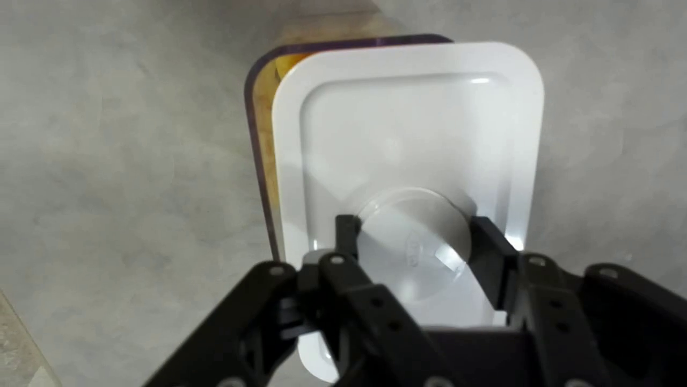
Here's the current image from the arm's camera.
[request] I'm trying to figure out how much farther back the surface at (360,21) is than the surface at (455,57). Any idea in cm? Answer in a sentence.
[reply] Taking the surface at (455,57) as the reference, the surface at (360,21) is farther away by 15.3 centimetres.
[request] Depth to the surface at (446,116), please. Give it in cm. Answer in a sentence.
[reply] The surface at (446,116) appears at a camera distance of 16.5 centimetres.
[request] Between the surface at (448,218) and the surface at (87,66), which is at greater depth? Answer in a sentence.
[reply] From the camera's viewpoint, the farther of the surface at (448,218) and the surface at (87,66) is the surface at (87,66).
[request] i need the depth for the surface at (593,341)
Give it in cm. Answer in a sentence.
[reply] Measured from the camera, the surface at (593,341) is 8.4 centimetres away.
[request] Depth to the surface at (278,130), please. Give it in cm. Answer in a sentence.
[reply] Relative to the camera, the surface at (278,130) sits at a depth of 15.9 centimetres.
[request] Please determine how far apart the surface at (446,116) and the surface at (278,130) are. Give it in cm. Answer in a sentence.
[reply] In the real scene, the surface at (446,116) and the surface at (278,130) are separated by 7.0 centimetres, point to point.
